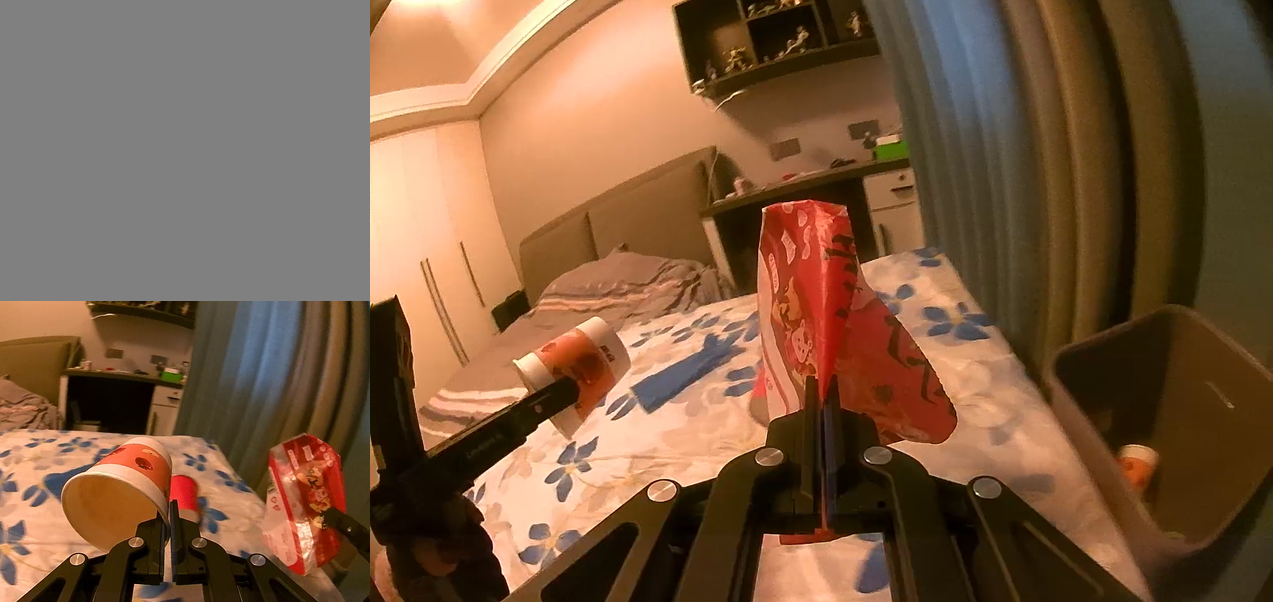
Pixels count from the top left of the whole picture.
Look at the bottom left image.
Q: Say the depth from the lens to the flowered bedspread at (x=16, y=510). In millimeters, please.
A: approx. 208 millimeters
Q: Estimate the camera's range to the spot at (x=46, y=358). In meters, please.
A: approx. 1.117 meters
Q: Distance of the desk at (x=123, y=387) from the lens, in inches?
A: approx. 55.5 inches
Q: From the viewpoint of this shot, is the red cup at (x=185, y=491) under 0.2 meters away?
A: nope
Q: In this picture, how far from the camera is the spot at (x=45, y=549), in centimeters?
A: approx. 18.0 centimeters
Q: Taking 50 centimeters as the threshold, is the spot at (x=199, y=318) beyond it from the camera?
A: yep
